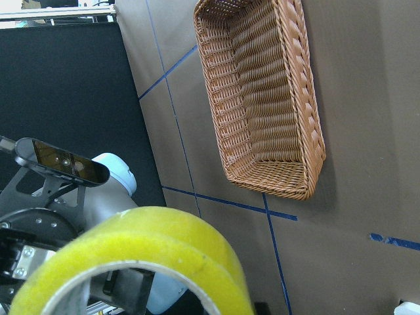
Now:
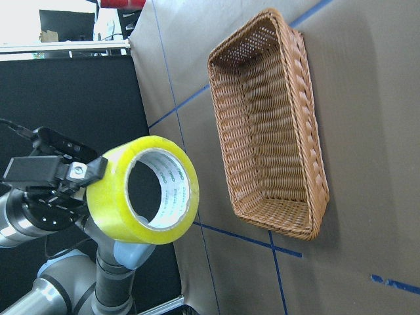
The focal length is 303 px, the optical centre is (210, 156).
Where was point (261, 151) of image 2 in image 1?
[253, 111]
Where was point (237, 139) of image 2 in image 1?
[227, 100]
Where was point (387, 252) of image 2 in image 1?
[387, 208]
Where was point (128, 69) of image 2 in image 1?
[115, 38]
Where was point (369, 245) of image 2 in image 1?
[367, 202]
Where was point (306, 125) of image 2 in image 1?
[300, 76]
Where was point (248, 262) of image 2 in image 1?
[243, 229]
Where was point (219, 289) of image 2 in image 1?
hidden
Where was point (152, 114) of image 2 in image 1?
[141, 83]
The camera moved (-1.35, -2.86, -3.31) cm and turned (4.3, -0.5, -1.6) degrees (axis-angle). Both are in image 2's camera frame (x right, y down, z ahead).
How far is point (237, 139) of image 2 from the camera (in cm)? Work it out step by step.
Match in image 1: (227, 100)
Lens distortion: small
Without the rotation = (227, 100) rotated by (-4.3, 0.5, 1.6) degrees = (231, 124)
Disparity in y = 124 - 139 = -15 px
Pixels from centre = 124 - 156 = -32 px
Depth = (focal length * move down - pixels from centre * move ahead) / disparity = (303 * (-2.86) - (-32) * (-3.31)) / (-15) = (-866.58 - 105.92) / (-15) = -972.5 / (-15) = 64.8 cm
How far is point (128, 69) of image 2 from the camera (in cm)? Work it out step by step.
Match in image 1: (115, 38)
Lens distortion: small
Without the rotation = (115, 38) rotated by (-4.3, 0.5, 1.6) degrees = (123, 61)
Disparity in y = 61 - 69 = -8 px, too small to triangulate
Depth by eye ~ 139.4 cm
